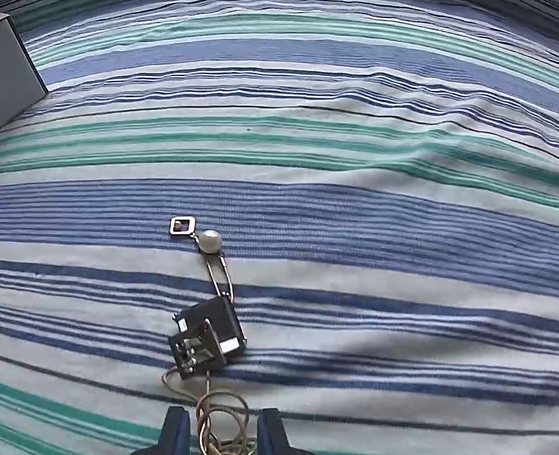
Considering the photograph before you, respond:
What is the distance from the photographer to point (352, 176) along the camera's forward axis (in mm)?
211

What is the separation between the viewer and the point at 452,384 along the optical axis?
5.49 inches

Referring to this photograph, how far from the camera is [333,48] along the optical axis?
0.320m

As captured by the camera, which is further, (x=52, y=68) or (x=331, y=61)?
(x=52, y=68)

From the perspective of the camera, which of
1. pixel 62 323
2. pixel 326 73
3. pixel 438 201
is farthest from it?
pixel 326 73

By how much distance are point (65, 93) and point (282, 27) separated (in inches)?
8.62

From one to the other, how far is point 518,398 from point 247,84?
0.866ft

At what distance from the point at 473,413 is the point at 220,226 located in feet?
0.483

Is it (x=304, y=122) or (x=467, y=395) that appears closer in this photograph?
(x=467, y=395)

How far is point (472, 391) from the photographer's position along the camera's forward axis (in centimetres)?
13.7

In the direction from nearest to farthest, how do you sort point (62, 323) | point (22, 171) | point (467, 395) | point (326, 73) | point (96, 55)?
point (467, 395) → point (62, 323) → point (22, 171) → point (326, 73) → point (96, 55)

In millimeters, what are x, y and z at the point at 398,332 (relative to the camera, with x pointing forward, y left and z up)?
(154, -52, -42)

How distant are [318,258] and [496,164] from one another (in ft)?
0.471

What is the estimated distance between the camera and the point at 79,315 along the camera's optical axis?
0.541 feet

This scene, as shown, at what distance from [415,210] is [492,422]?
112 millimetres

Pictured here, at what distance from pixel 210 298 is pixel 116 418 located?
2.64 inches

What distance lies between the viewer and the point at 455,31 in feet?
1.198

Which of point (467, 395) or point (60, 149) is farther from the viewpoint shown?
point (60, 149)

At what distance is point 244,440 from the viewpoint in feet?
0.420

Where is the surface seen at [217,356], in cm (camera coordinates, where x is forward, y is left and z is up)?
(14.5, 2.4, -5.1)

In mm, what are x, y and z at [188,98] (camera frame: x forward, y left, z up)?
(276, 64, 100)

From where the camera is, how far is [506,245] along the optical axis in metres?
0.183

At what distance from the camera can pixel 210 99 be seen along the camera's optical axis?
0.272m
